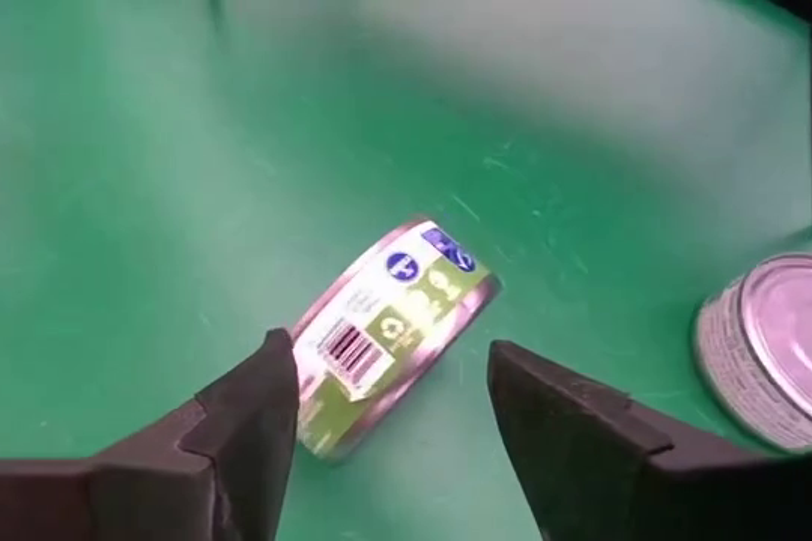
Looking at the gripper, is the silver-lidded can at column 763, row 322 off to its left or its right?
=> Right.
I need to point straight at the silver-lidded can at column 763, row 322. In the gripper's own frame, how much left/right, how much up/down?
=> Right by 156 millimetres, down by 31 millimetres.
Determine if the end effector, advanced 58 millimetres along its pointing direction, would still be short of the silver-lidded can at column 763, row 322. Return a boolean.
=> True
